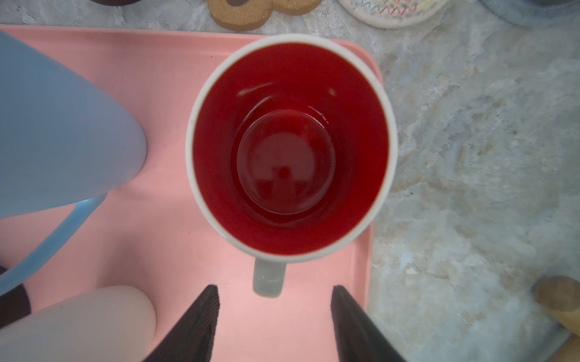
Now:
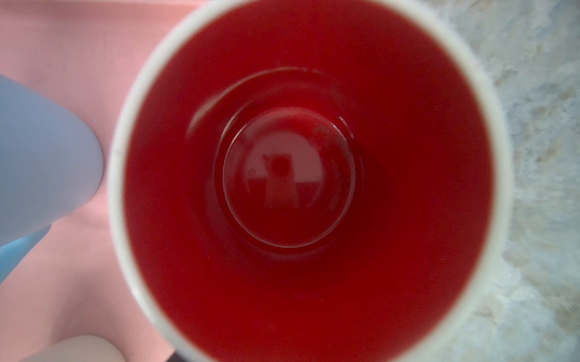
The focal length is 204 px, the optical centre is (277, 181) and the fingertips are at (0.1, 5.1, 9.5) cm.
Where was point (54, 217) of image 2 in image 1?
[114, 186]
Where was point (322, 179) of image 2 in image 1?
[310, 164]
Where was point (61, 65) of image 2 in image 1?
[119, 77]
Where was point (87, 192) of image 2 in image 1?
[134, 171]
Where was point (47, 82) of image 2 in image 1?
[109, 89]
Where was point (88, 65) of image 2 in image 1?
[140, 77]
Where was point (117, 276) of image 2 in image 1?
[151, 238]
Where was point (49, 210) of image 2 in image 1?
[112, 177]
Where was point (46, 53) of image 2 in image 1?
[109, 69]
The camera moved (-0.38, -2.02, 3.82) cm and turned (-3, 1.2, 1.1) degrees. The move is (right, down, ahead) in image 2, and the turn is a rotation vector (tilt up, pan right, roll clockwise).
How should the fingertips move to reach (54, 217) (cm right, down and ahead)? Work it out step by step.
Same point in image 1: (114, 186)
Lens distortion: small
With the camera's turn undone = (114, 186) rotated by (3, -1.2, -1.1) degrees = (107, 179)
Parallax in x = 107 − 54 = 53 px
Pixels from centre = 107 − 277 = -170 px
Depth = (focal length × move right − pixels from centre × move ahead) / parallax = (204 × (-0.38) − (-170) × 3.82) / 53 = (-77.52 − (-649.4)) / 53 = 571.88 / 53 = 10.8 cm
Right of the camera = (x − centre x) × depth / focal length = (54 − 277) × 10.8 / 204 = -11.8 cm
Down from the camera = (y − centre y) × depth / focal length = (217 − 181) × 10.8 / 204 = 1.9 cm
From the fingertips = (right, down, depth) − fingertips = (-11.8, 1.9, 10.8) − (0.1, 5.1, 9.5) = (-11.9, -3.2, 1.3) cm
Is that point where the fingertips would close? no
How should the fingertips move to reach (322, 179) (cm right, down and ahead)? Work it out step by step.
Same point in image 1: (310, 164)
Lens distortion: small
With the camera's turn undone = (310, 164) rotated by (3, -1.2, -1.1) degrees = (305, 153)
Parallax in y = 153 − 179 = -26 px
Pixels from centre = 153 − 181 = -28 px
Depth = (focal length × move down − pixels from centre × move ahead) / parallax = (204 × (-2.02) − (-28) × 3.82) / (-26) = (-412.08 − (-106.96)) / (-26) = -305.12 / (-26) = 11.7 cm
Right of the camera = (x − centre x) × depth / focal length = (322 − 277) × 11.7 / 204 = 2.6 cm
Down from the camera = (y − centre y) × depth / focal length = (179 − 181) × 11.7 / 204 = -0.1 cm
From the fingertips = (right, down, depth) − fingertips = (2.6, -0.1, 11.7) − (0.1, 5.1, 9.5) = (2.5, -5.2, 2.2) cm
Is that point where the fingertips would close? no
